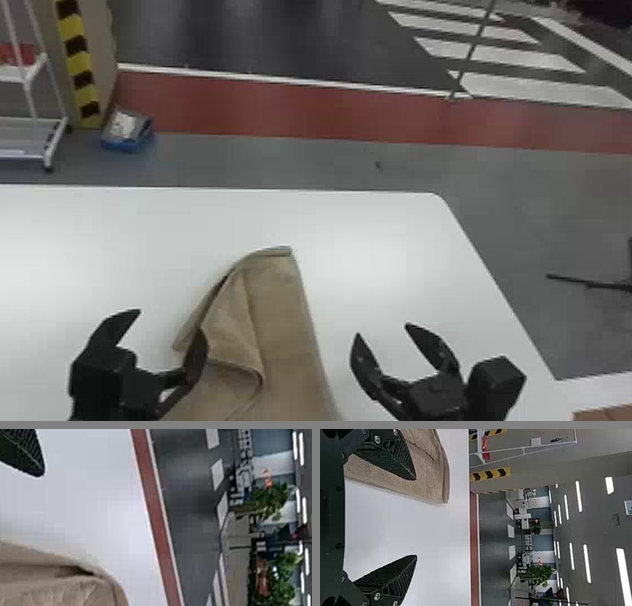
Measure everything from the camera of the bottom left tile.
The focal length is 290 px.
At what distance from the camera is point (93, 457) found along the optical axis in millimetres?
453

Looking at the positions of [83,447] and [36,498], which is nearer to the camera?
[36,498]

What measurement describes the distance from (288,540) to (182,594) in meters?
3.73

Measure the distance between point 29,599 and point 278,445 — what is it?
49.375ft

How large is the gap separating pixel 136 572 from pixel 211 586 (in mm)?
4882

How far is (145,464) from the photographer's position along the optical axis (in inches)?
113.90

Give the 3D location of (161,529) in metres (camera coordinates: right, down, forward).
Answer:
(0.055, 0.133, 3.086)

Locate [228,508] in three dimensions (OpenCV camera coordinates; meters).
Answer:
(2.128, -0.258, 8.462)

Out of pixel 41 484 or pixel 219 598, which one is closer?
pixel 41 484

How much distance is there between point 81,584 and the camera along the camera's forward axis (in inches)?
14.53

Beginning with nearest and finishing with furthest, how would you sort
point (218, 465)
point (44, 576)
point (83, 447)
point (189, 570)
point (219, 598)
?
1. point (44, 576)
2. point (83, 447)
3. point (189, 570)
4. point (219, 598)
5. point (218, 465)

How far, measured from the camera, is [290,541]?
6188mm

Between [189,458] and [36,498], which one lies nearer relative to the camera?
[36,498]

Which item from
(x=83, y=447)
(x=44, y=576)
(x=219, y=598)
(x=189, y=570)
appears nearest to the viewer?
(x=44, y=576)

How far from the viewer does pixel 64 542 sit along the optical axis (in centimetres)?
37.4

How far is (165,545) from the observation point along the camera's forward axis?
3.15 m

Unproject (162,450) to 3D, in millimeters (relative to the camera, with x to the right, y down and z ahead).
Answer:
(77, -776, 3473)

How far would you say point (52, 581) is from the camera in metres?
0.34

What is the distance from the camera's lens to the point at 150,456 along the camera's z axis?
305.3 centimetres

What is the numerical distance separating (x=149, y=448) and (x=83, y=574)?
2.76m

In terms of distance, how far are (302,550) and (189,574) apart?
1026.7 centimetres

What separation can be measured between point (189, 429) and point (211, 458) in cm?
191.7

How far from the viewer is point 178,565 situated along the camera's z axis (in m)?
3.52
